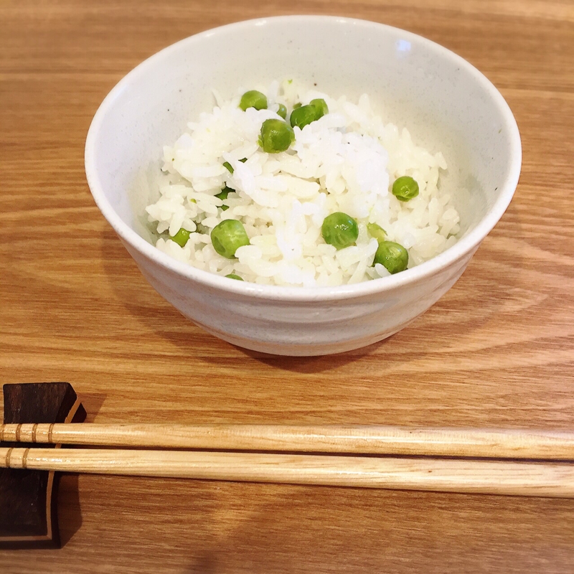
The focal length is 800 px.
Prompt: What's the range from the camera to the green pea seen at (x=229, y=237)?
1: 20.3cm
2: 5.3cm
3: 10.4cm
Response: 1: 20.3cm

Prompt: what is distance of the spot at pixel (x=313, y=453) to the camera
1: 19.0cm
2: 9.4cm
Response: 1: 19.0cm

Prompt: Range to the steamed white rice seen at (x=299, y=192)?
1: 21.5cm
2: 40.6cm
Response: 1: 21.5cm

Prompt: the camera and the spot at pixel (x=539, y=352) more than 29cm apart?
1: Yes
2: No
Response: 2: No

Prompt: How far would I have to move to get from the green pea seen at (x=229, y=237) to the steamed white rice seen at (x=299, y=192) in a straight line?
1: 2.5cm
2: 10.0cm
3: 5.0cm
Response: 1: 2.5cm

Prompt: Tell me the distance from the viewpoint to the spot at pixel (x=115, y=433).
1: 10.1cm
2: 34.9cm
3: 18.7cm
Response: 3: 18.7cm

Prompt: What depth would a depth sensor at the camera report for the spot at pixel (x=450, y=392)?
1: 29.2cm
2: 20.7cm
3: 14.6cm
4: 10.4cm
Response: 2: 20.7cm

